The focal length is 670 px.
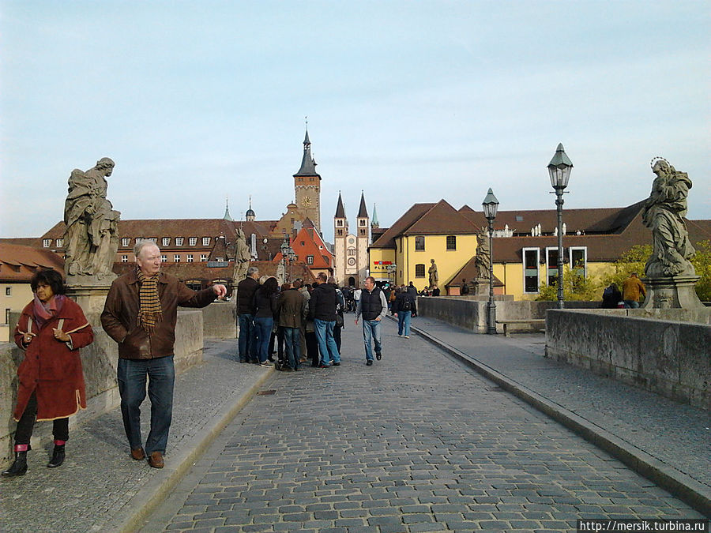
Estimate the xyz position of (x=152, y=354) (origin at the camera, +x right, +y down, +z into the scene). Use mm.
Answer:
(-1812, 788, 6012)

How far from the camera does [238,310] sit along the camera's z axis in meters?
15.1

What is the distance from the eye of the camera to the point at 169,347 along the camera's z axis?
6.14 meters

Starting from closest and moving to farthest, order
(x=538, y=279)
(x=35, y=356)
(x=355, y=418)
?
(x=35, y=356)
(x=355, y=418)
(x=538, y=279)

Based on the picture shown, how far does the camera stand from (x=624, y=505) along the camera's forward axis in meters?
5.00

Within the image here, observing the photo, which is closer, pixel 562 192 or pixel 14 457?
pixel 14 457

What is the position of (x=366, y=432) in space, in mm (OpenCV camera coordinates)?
(130, 1886, 7672)

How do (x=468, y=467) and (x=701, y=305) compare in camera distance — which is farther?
(x=701, y=305)

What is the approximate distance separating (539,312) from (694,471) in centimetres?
1728

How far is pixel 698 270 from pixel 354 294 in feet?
81.5

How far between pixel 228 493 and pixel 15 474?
1781mm

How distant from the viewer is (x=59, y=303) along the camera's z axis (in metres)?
5.84

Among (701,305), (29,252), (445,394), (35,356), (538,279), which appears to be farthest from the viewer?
(29,252)

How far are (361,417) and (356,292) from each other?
3588 cm

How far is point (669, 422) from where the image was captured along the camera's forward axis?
7363mm

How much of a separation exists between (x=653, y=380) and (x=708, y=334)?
1.64 meters

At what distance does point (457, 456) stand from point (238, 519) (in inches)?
96.9

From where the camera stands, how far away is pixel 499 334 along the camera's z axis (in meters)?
21.4

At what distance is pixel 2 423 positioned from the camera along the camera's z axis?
5.79m

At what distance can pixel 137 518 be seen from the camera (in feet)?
15.5

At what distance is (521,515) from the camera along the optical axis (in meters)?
4.78

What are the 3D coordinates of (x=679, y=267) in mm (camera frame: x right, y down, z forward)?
(6880, 17, 14320)

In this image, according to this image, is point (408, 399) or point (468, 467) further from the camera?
point (408, 399)
